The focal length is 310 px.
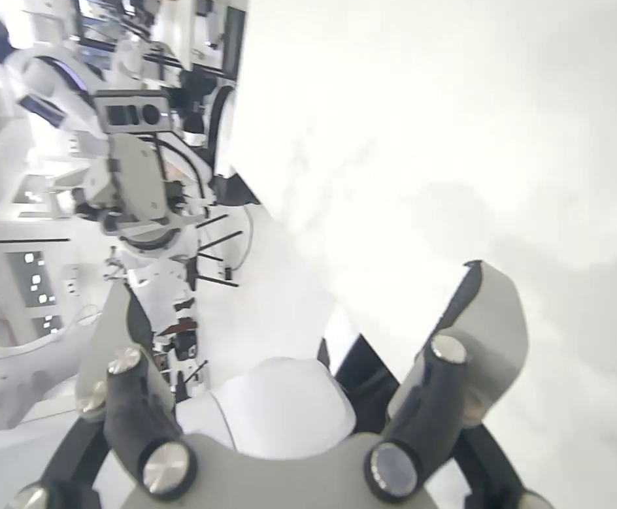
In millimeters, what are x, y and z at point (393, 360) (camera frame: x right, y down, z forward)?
(77, 95, 266)

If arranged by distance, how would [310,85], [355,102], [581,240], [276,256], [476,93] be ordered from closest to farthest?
[581,240] < [476,93] < [355,102] < [310,85] < [276,256]

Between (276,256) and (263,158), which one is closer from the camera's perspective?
(263,158)

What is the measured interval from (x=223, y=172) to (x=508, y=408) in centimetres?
177.5

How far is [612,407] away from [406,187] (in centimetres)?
17.8

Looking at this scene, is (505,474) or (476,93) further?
(476,93)

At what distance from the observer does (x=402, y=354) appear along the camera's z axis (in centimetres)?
25.6

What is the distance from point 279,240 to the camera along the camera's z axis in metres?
1.935

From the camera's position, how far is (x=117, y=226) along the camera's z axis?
24.0 cm

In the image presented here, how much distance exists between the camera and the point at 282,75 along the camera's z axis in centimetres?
41.2

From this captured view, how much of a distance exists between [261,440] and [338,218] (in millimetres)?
330

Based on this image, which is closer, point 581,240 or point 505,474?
point 505,474

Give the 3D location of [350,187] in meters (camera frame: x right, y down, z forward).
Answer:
(0.043, -0.068, 0.306)

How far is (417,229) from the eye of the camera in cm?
24.3

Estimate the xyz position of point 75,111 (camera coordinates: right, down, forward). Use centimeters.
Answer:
(-99.9, -61.5, 121.8)

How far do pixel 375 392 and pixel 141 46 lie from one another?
4.893ft

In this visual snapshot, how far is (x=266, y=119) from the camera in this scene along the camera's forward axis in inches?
18.03

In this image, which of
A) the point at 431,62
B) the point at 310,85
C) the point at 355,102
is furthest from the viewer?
the point at 310,85

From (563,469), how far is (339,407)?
343 mm

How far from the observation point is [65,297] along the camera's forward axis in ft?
15.241

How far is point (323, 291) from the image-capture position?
157.5 centimetres

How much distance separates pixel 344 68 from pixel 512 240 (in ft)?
0.759

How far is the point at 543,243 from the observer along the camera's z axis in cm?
17.5
